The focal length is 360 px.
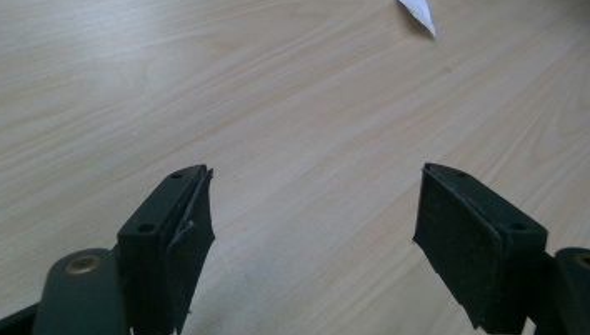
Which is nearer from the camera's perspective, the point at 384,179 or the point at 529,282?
the point at 529,282

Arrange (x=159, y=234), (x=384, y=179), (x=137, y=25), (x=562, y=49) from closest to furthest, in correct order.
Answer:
(x=159, y=234) → (x=384, y=179) → (x=137, y=25) → (x=562, y=49)

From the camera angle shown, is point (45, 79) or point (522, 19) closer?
point (45, 79)

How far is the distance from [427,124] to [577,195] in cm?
9.3

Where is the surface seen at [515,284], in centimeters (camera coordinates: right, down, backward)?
(4.2, 2.2, -7.1)

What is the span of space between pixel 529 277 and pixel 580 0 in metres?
0.424

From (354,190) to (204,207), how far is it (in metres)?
0.103

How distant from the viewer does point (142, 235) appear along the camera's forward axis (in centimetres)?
6.7

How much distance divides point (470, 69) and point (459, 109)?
4.8cm

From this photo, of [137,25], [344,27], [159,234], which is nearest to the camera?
[159,234]

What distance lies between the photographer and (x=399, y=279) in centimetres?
16.2

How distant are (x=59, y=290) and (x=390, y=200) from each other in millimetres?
153

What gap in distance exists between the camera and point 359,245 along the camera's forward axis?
16.7cm

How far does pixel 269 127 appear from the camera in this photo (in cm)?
19.5

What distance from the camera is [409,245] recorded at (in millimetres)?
172

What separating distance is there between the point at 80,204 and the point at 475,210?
0.148m

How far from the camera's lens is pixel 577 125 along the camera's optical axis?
249 millimetres

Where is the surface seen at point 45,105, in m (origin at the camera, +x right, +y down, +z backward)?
(-0.123, -0.030, -0.172)

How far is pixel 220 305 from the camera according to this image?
0.461ft

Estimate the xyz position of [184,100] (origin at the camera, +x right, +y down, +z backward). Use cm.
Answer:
(-6.0, -3.6, -19.2)

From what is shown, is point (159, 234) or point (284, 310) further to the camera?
point (284, 310)

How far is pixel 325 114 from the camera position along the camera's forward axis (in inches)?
8.20

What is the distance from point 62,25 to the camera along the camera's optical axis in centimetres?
20.4
